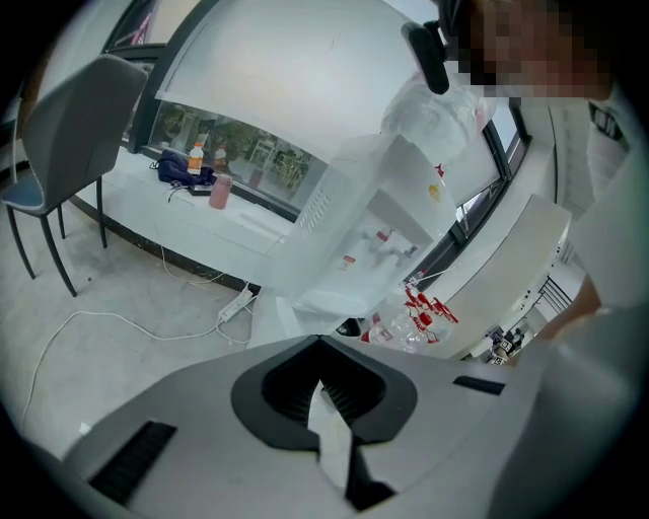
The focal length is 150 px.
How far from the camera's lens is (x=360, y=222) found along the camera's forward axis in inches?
12.30

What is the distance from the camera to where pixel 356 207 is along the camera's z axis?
261 millimetres

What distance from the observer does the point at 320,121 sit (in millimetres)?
658

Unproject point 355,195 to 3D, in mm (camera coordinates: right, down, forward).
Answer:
(56, -118, 263)

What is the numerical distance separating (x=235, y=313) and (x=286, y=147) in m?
0.928

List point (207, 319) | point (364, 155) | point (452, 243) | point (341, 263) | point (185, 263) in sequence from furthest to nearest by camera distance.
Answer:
point (452, 243) → point (185, 263) → point (207, 319) → point (341, 263) → point (364, 155)

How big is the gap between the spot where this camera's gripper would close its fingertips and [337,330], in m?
0.715

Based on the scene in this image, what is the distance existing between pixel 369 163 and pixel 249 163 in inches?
33.28

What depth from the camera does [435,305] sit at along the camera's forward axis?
91.7 cm

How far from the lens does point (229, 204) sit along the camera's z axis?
2.154ft

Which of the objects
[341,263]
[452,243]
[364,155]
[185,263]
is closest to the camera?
[364,155]

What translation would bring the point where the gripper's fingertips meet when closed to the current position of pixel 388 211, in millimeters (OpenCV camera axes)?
(121, -152, 177)

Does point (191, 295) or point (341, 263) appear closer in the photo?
point (341, 263)

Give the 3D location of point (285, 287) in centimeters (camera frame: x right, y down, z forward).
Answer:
(-11.3, 7.8, 43.3)

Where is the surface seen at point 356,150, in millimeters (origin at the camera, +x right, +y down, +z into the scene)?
(74, -255, 309)

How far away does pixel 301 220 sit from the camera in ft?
1.600

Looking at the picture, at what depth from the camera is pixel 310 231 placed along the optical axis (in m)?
0.391

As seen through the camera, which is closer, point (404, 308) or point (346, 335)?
point (404, 308)

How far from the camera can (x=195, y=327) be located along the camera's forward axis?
1.646 feet

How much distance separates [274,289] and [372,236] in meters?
0.383

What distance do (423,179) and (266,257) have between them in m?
0.642

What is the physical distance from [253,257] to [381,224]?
57.4 cm

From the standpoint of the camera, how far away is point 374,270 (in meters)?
0.411

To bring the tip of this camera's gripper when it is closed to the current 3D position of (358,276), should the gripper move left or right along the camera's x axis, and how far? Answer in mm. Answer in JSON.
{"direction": "right", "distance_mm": 84}

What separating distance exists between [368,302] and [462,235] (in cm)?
136.1

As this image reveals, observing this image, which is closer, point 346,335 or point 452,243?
point 346,335

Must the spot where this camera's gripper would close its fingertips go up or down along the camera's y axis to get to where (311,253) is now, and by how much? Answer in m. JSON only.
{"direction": "up", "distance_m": 0.068}
